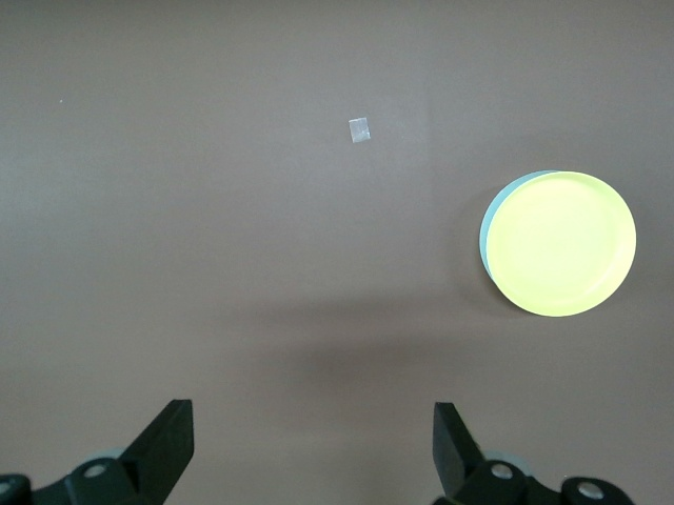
How far should you strafe to line up with the green plate seen at (493, 233)?
(A) left: 20.4 cm
(B) right: 20.4 cm
B
vertical distance from gripper axis to the green plate seen at (493, 233) (end-effector frame)?
(A) up: 6.2 cm
(B) down: 6.2 cm
A
How much more must the gripper move forward for its fingers to be level with the green plate seen at (493, 233)?
(A) 35.9 cm
(B) 22.0 cm
(C) 13.5 cm
A
